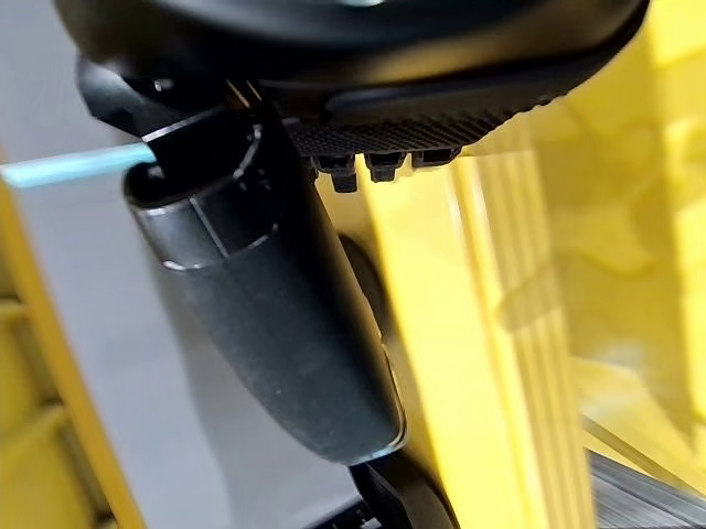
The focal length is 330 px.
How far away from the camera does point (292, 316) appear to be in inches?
2.40

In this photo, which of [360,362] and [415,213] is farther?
[415,213]

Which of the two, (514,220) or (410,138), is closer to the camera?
(410,138)

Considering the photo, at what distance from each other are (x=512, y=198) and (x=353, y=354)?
0.16 metres

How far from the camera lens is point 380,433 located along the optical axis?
0.08m

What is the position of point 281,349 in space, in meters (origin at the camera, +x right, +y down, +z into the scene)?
(-0.013, 0.014, 0.064)

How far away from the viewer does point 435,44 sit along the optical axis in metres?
0.04

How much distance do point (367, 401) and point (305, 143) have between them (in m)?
0.06

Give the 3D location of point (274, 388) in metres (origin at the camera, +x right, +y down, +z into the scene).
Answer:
(-0.016, 0.023, 0.068)

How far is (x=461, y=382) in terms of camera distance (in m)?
0.21

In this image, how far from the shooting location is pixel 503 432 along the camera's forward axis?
0.20 meters

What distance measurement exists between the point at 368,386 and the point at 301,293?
0.03 m

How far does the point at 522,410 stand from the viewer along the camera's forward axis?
0.20 m

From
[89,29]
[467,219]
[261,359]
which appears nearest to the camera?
[89,29]

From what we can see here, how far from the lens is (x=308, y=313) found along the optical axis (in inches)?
2.44

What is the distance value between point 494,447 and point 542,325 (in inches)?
3.29

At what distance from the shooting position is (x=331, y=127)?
0.209 feet

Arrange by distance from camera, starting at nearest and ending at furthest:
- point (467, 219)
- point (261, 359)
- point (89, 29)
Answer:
point (89, 29), point (261, 359), point (467, 219)

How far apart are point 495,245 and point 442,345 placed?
7.1 cm

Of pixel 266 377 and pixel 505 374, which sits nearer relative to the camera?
pixel 266 377

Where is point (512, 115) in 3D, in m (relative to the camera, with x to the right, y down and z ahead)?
(0.032, -0.032, 0.066)

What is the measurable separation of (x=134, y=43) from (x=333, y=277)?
0.04 metres

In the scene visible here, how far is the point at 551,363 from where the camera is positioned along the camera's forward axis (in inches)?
7.99
